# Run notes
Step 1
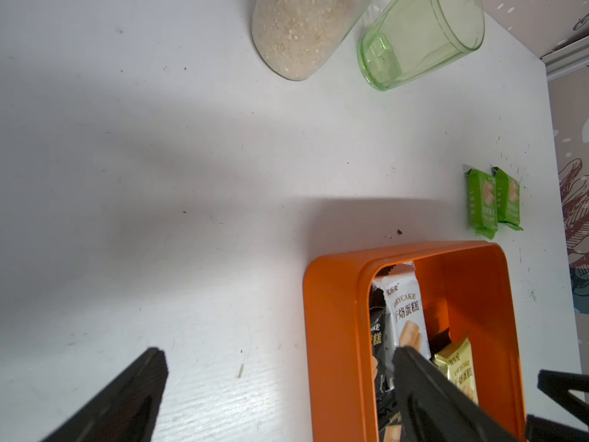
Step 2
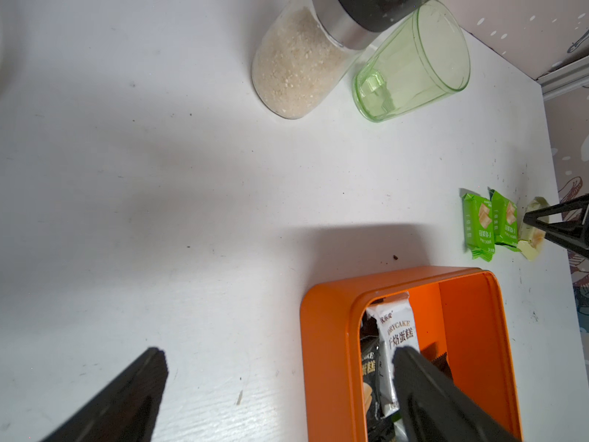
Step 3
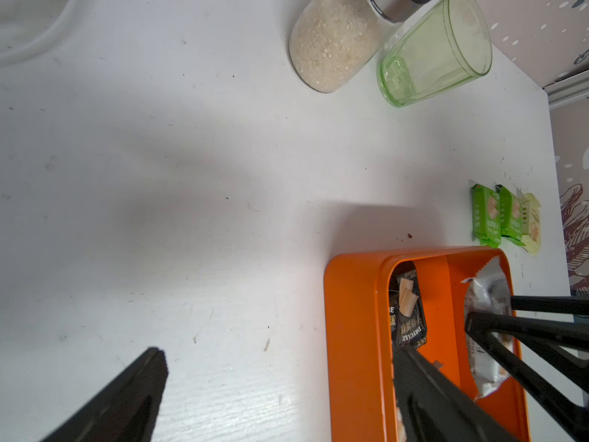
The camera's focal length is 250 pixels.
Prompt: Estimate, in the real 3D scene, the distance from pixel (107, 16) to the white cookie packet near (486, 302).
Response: 0.318m

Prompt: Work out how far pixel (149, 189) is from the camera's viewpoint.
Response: 0.145m

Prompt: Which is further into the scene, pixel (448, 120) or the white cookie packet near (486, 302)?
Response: Pixel (448, 120)

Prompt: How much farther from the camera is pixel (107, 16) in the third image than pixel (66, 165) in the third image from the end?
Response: 0.022m

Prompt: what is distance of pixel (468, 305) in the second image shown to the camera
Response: 0.265m

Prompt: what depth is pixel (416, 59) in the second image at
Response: 0.194m

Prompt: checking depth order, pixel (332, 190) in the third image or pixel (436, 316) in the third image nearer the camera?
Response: Pixel (332, 190) in the third image

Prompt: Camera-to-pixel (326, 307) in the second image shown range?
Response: 0.176m

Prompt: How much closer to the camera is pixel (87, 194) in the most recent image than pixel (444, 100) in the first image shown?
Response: 0.193m

